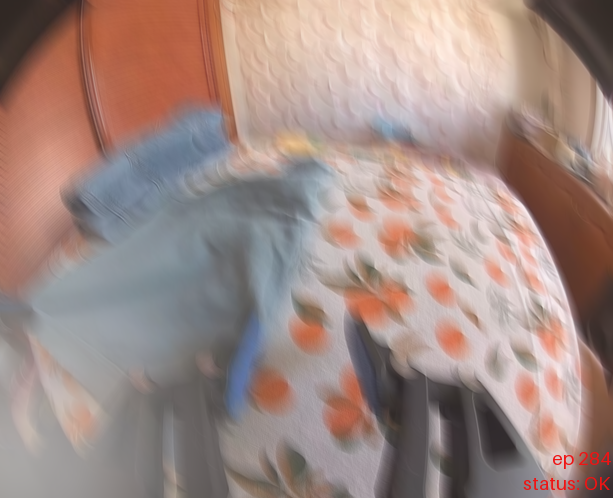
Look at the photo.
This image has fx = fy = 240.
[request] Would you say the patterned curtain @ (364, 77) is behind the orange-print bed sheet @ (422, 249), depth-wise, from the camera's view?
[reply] Yes.
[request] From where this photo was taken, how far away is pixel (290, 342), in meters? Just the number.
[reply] 0.150
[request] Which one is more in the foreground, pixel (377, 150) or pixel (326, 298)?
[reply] pixel (326, 298)
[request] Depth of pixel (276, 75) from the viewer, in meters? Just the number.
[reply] 1.711
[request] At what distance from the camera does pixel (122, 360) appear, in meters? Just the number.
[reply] 0.130
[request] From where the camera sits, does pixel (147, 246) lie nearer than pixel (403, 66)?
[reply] Yes.
